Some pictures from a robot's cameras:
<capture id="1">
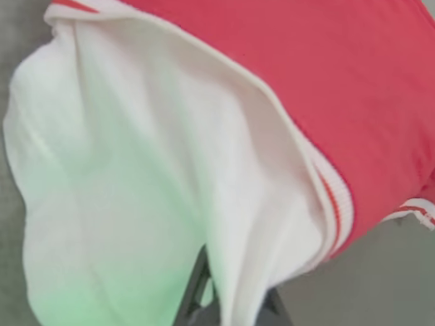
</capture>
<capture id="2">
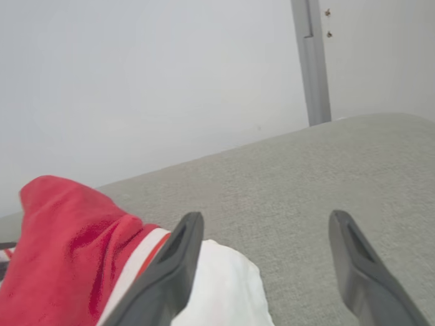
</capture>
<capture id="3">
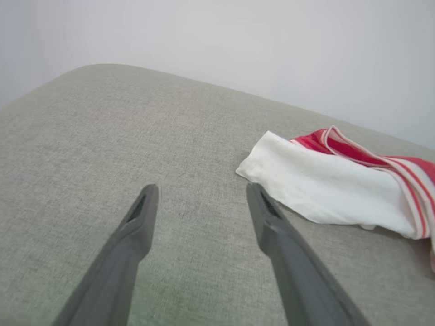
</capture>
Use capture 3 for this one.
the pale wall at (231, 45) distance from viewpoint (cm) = 47.0
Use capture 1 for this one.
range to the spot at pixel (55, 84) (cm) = 14.7
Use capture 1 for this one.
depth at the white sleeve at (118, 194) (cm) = 14.7
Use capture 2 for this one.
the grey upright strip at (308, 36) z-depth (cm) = 57.6
